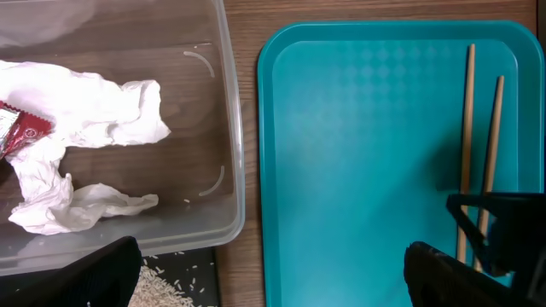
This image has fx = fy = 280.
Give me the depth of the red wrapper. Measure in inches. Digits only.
9.1
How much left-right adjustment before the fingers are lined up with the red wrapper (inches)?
8.0 to the left
